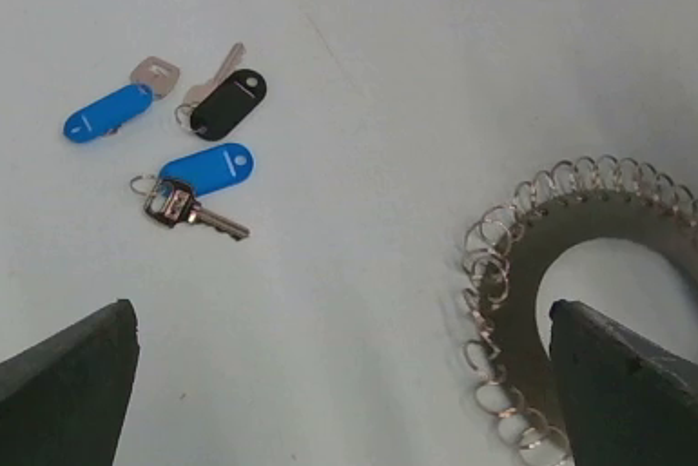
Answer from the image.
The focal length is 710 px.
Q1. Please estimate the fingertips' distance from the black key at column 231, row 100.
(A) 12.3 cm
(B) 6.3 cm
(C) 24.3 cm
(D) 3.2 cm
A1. C

